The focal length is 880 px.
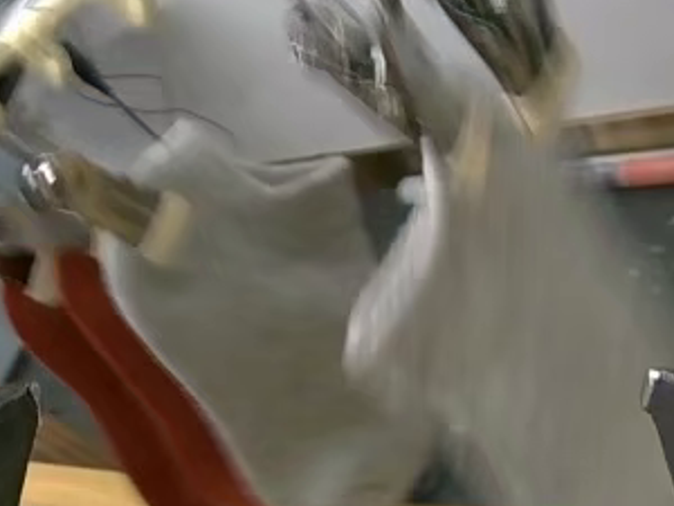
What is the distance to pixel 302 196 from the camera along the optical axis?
297 millimetres

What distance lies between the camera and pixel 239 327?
0.956 ft

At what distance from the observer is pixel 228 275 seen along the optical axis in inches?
11.24

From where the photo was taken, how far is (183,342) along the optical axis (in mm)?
278

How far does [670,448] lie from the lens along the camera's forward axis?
0.331 feet

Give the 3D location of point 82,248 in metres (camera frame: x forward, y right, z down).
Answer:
(0.273, -0.081, -0.001)

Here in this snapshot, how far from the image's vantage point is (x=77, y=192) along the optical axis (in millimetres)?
241

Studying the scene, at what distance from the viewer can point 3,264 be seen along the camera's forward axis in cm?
27.4

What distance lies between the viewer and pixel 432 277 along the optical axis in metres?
0.188

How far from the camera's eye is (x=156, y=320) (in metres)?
0.270

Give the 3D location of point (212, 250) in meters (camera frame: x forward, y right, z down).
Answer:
(0.280, -0.040, 0.000)
